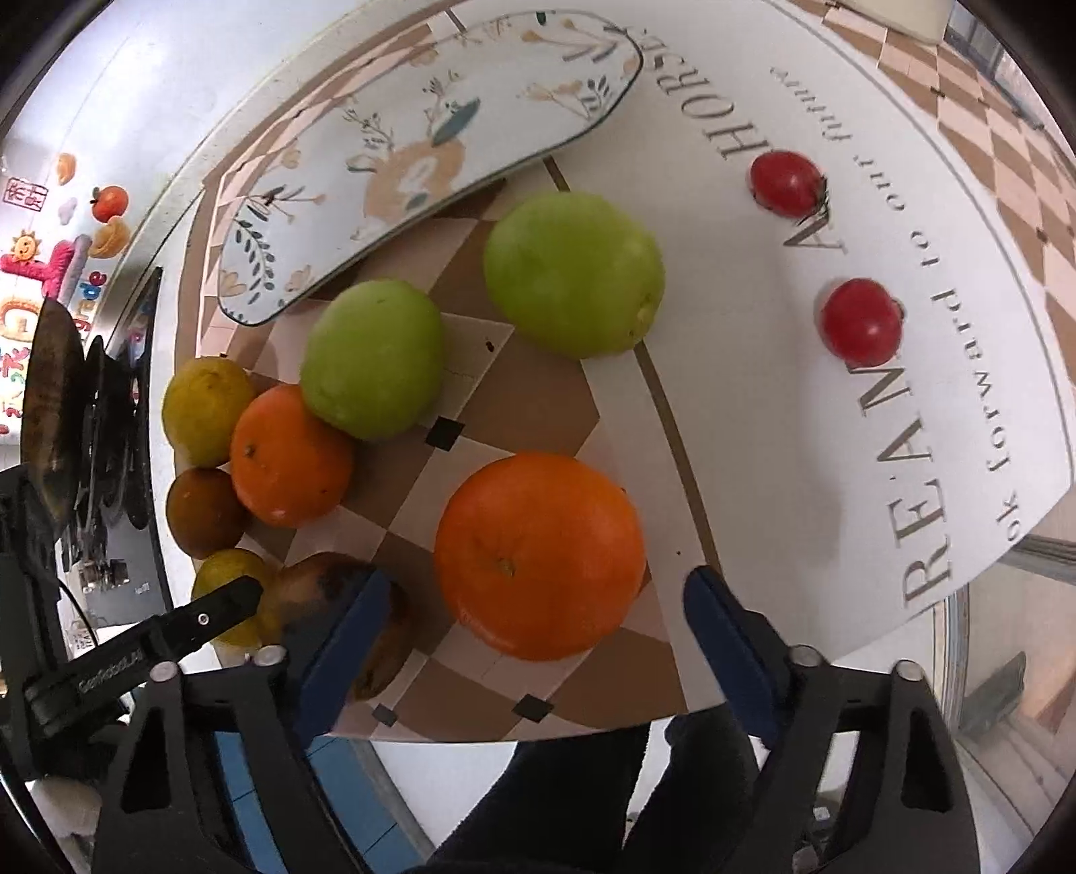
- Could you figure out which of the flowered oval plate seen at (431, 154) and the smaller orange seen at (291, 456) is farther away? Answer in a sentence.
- Looking at the flowered oval plate seen at (431, 154) and the smaller orange seen at (291, 456), the one further back is the flowered oval plate.
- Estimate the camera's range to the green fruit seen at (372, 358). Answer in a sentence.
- The distance from the camera to the green fruit seen at (372, 358) is 12.6 centimeters.
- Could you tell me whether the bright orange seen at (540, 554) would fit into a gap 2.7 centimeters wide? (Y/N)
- N.
